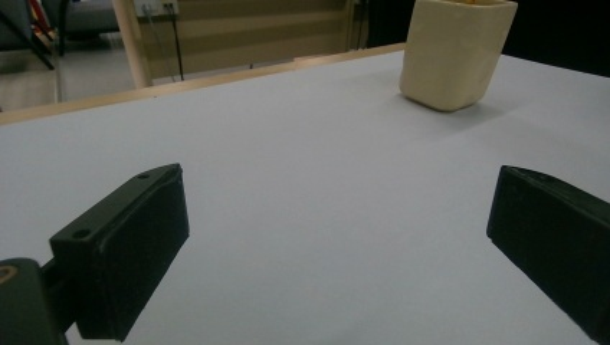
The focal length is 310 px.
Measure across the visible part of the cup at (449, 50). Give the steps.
Physical size ≈ 9.8 cm
Endpoints: (408, 42), (497, 60)
Size in pixels = √((497 - 408)² + (60 - 42)²) = 91 px
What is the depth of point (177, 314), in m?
0.15
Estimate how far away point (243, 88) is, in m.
0.41
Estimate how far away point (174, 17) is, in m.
1.33
